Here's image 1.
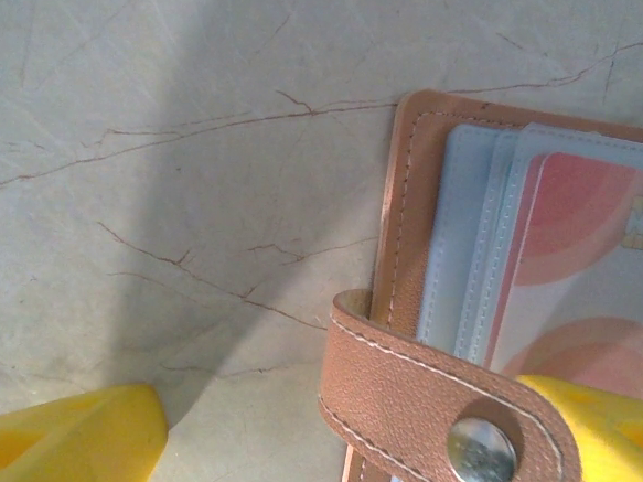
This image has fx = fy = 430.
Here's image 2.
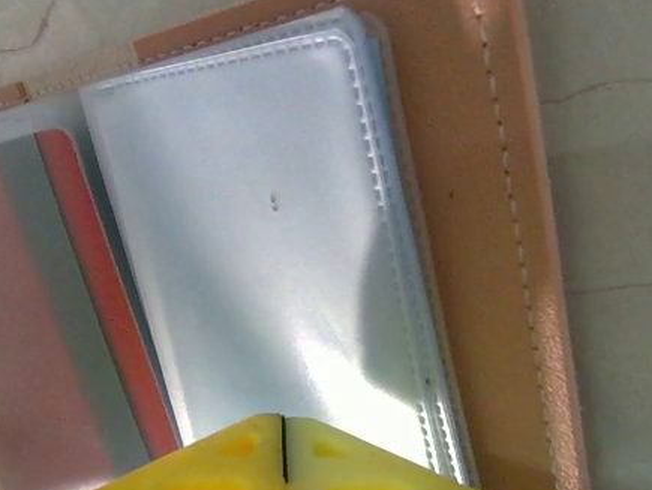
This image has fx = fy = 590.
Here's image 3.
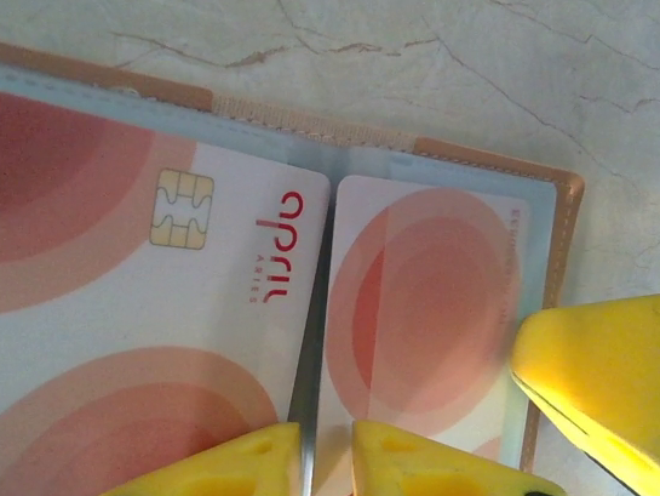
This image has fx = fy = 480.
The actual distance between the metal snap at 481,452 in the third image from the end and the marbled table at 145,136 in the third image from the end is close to 75 mm.
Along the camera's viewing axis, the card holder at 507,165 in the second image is 75 mm out.
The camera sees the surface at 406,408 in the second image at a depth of 90 mm.
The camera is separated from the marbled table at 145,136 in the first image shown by 79 mm.
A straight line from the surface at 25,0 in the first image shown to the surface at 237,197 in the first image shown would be 48 mm long.
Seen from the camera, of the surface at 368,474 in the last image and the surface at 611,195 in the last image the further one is the surface at 611,195 in the last image.
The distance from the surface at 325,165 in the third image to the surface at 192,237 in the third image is 33 mm.
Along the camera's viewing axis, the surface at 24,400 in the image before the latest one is 126 mm out.
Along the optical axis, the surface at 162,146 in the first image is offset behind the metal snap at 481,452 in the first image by 22 mm.
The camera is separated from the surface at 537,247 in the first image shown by 83 mm.
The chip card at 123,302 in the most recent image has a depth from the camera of 67 mm.
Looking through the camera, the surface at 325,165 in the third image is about 94 mm away.
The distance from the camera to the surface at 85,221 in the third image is 64 mm.
